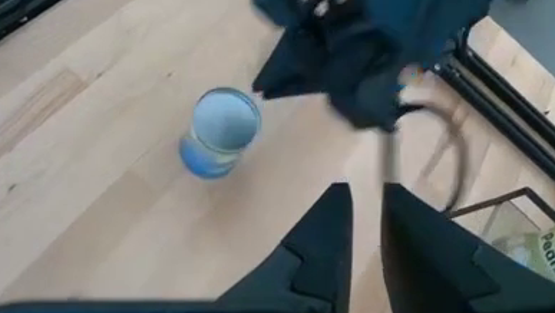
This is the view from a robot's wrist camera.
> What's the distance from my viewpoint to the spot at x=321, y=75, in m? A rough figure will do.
0.36 m
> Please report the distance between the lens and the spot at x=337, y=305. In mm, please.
69 mm
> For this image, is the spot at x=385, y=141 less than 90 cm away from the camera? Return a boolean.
True
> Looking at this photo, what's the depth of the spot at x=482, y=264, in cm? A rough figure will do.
7 cm
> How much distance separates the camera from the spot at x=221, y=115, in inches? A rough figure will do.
18 in
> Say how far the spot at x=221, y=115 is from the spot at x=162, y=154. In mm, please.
105 mm
